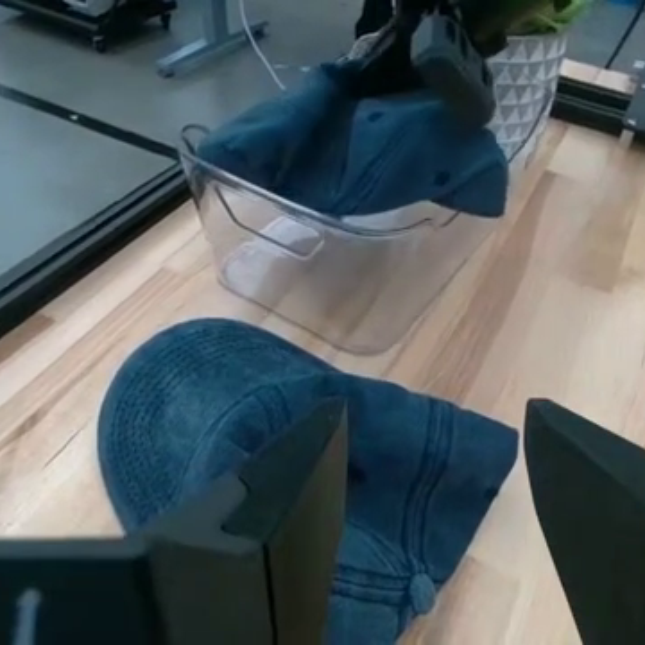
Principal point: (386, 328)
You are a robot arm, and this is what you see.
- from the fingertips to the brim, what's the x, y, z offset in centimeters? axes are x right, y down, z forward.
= (-10.3, -0.3, 20.2)
